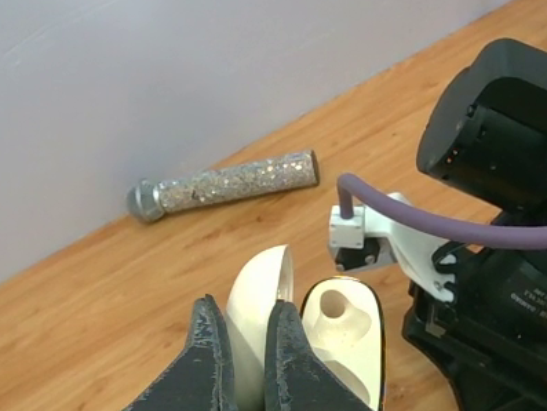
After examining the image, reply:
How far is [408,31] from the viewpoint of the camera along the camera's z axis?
826 mm

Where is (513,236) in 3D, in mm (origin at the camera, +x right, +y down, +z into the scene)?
(89, 12, 223)

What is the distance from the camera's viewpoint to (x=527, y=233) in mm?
221

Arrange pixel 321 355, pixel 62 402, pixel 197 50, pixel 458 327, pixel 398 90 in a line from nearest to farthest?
pixel 321 355 → pixel 458 327 → pixel 62 402 → pixel 197 50 → pixel 398 90

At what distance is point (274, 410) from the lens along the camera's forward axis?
0.081m

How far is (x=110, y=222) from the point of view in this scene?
0.757 meters

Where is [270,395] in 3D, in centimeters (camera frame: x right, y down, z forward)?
(0.0, 2.9, 8.8)

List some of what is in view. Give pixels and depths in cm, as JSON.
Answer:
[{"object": "open whitish charging case", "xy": [343, 339], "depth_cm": 15.5}]

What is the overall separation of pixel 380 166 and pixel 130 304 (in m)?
0.312

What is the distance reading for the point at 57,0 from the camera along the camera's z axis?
0.624 meters

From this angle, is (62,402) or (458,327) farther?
(62,402)

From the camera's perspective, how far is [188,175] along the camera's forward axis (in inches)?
27.73

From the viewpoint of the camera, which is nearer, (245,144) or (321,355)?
(321,355)

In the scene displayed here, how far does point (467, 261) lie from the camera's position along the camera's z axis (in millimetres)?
351

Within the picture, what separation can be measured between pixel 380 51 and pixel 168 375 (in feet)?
2.565

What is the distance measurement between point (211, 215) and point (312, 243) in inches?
5.81

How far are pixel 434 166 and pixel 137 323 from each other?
1.328ft

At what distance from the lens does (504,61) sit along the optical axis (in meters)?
0.259
